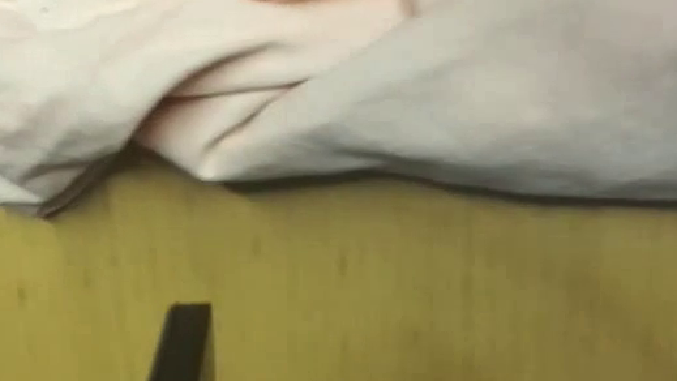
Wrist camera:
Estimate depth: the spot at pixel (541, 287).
Its depth is about 34.2 cm.

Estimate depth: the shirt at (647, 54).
Its depth is about 26.1 cm.

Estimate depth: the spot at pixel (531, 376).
Its depth is about 35.4 cm.

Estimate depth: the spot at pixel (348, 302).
Its depth is about 36.6 cm.

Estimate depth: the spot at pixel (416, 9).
Its depth is about 30.9 cm.

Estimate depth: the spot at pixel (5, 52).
Its depth is about 32.2 cm.

